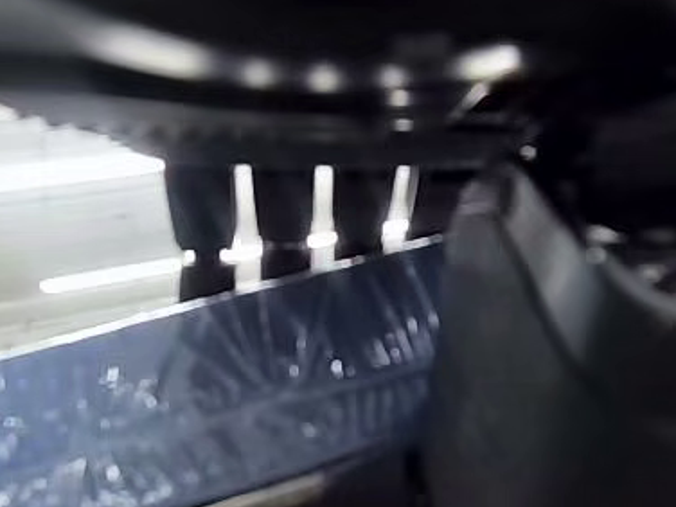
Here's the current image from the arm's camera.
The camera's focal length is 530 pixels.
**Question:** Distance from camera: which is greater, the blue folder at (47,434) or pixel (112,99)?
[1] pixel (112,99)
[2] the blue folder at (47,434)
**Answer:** [2]

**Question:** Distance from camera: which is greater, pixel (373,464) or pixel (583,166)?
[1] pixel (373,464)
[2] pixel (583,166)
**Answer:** [1]

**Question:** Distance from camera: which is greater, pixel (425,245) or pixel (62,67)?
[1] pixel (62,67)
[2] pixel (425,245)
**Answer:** [2]

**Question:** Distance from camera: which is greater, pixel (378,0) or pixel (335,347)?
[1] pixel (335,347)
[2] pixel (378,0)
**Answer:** [1]

